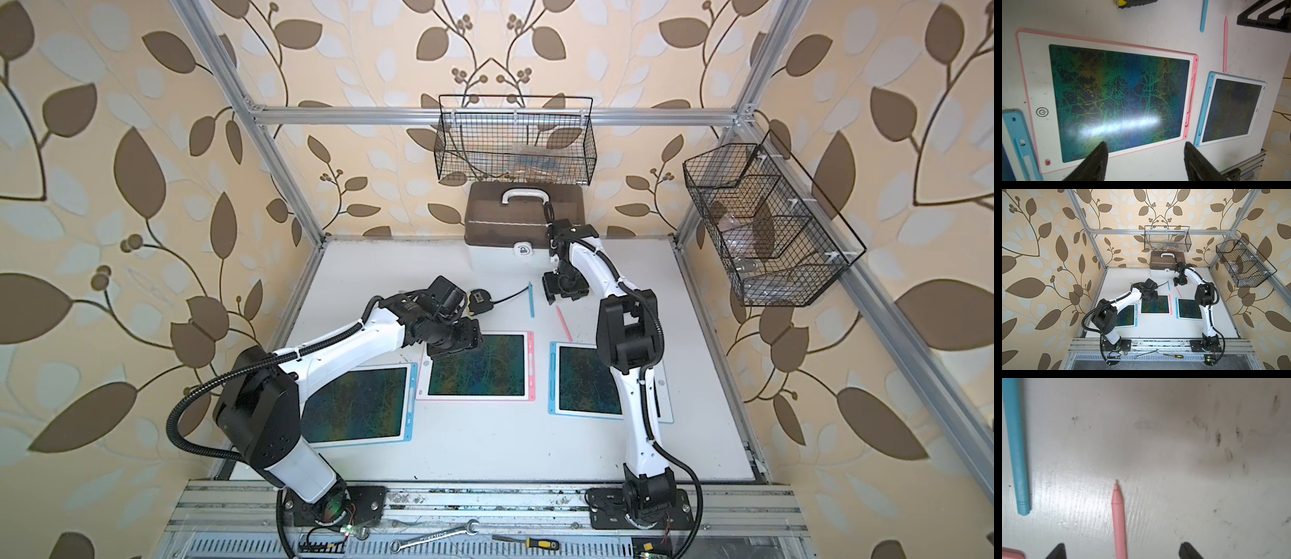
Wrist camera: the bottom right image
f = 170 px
Question: Could you check if the spot at 1111,493 is closer to the camera than 20 cm?
Answer: yes

Question: Camera-to-spot at 1290,557 range (centimetres)? A rough figure will do.
Answer: The camera is 17 cm from the spot at 1290,557.

Question: Are the camera and the spot at 1212,557 separated by more than 6.7 cm?
Answer: yes

